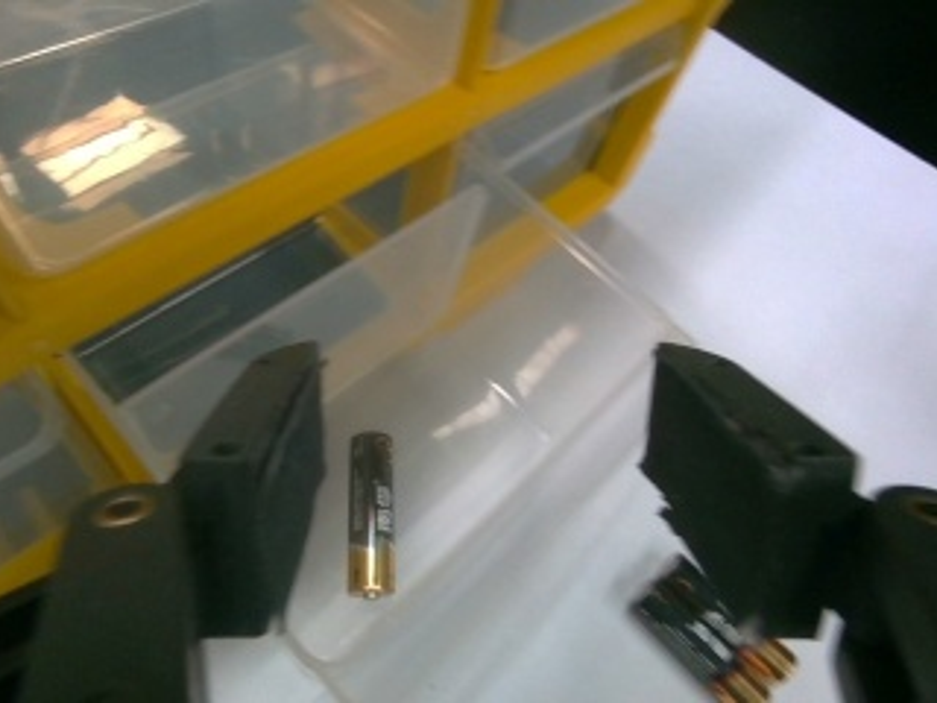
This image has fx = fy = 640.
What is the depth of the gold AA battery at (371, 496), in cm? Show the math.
Actual size ≈ 5.1 cm
Edges: (371, 434), (371, 599)
Apparent size = 599 - 434 = 165 px
Distance = focal length * actual size / apparent size = 640 * 5.1 / 165 = 19.8 cm
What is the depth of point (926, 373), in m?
0.30
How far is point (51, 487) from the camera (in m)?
0.17
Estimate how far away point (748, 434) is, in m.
0.08
